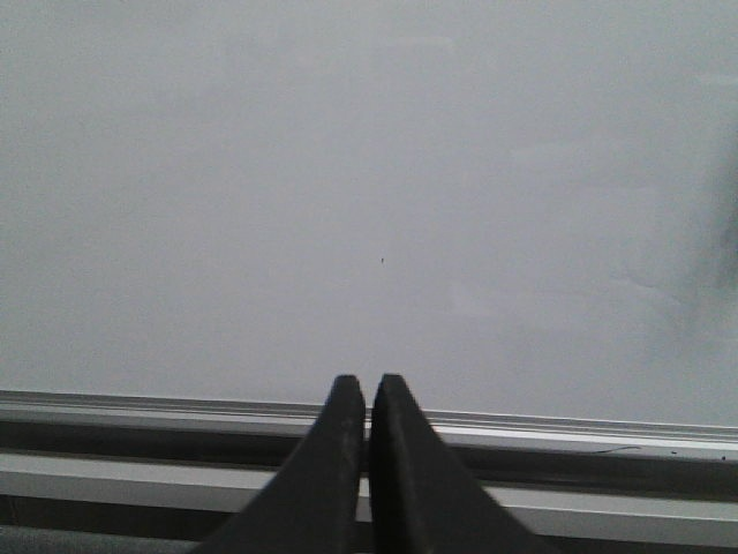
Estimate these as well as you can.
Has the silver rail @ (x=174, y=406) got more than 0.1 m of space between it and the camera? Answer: yes
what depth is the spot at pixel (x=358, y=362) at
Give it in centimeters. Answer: 29.1
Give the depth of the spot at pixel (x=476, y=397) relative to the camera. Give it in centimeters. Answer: 29.2
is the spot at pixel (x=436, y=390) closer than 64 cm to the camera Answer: yes
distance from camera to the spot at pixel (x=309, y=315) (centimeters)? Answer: 28.4
